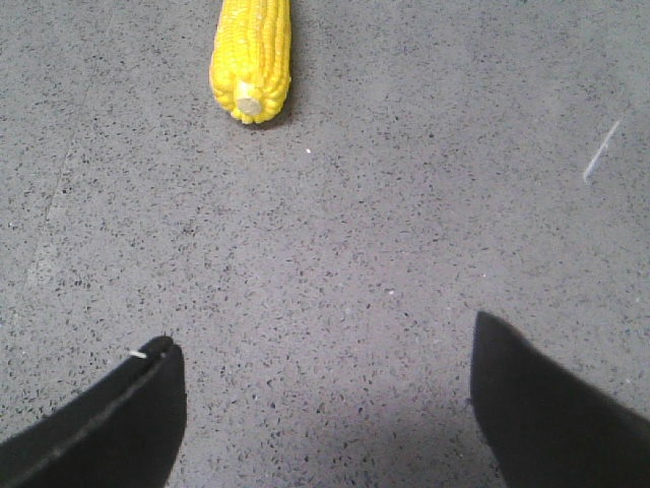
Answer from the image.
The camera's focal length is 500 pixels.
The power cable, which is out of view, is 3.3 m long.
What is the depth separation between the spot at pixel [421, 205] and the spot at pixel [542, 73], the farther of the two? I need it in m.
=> 0.065 meters
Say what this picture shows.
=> A yellow ear of corn lies on a speckled grey surface, with two dark gripper fingers reaching in from the bottom corners.
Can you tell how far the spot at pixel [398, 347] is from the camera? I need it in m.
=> 0.258 meters
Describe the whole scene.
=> A speckled grey surface fills the view, with a yellow ear of corn at the top, left of centre, partly cut off by the edge. Two dark gripper fingers reach in from the lower left and lower right corners. The area between the fingers is empty, and there is a short pale streak towards the upper right.
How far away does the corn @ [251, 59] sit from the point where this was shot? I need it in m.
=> 0.307 meters
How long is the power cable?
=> 3.3 m
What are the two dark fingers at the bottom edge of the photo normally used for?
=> Gripping and picking things up
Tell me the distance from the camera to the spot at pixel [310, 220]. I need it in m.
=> 0.299 meters
